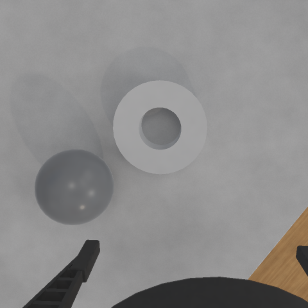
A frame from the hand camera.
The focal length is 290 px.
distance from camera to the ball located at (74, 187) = 19.6cm
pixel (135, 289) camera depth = 27.3cm
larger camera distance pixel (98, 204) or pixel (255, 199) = pixel (255, 199)
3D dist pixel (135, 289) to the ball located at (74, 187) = 13.5cm
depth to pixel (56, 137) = 24.5cm
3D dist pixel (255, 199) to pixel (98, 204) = 13.1cm
